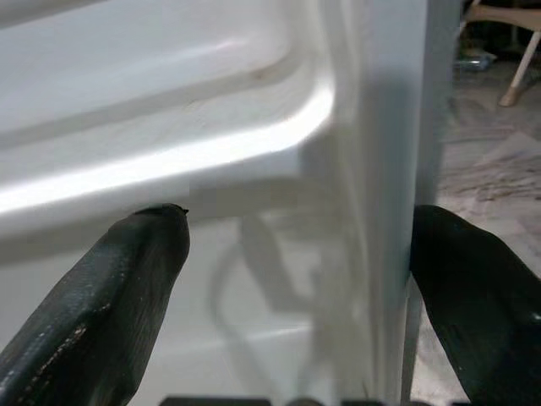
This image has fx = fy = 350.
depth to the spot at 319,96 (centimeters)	9
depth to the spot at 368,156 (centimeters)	8
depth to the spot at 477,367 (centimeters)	7
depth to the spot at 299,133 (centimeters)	9
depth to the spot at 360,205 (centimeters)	9
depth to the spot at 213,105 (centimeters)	10
